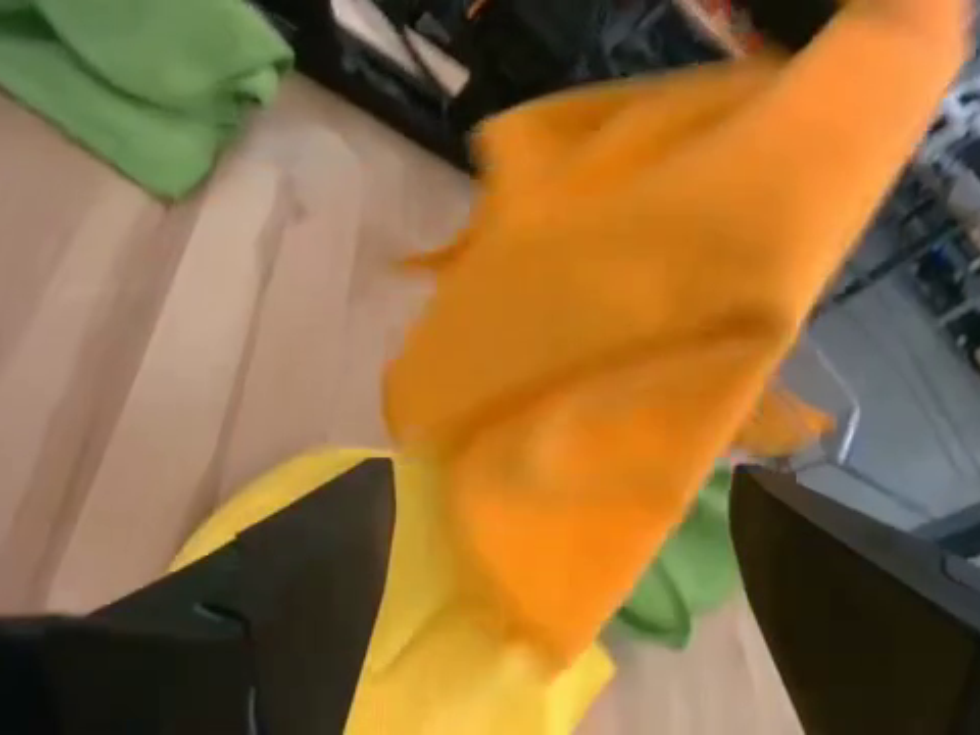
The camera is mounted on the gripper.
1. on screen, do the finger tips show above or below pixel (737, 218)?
Below.
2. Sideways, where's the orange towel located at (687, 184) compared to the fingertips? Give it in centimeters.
3.6 centimeters to the right.
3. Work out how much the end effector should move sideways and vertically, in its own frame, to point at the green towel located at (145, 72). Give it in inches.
8.1 inches to the left and 3.2 inches up.
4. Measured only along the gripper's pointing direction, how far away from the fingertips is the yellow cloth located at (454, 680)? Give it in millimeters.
117 millimeters.
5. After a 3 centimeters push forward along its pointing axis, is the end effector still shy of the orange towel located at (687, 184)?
Yes.
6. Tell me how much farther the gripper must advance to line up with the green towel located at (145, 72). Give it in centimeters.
29.1 centimeters.
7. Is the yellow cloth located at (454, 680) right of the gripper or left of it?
Left.
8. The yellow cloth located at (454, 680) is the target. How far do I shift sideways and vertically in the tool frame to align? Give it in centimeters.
3.3 centimeters to the left and 16.3 centimeters down.
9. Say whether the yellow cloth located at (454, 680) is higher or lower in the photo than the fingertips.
Lower.
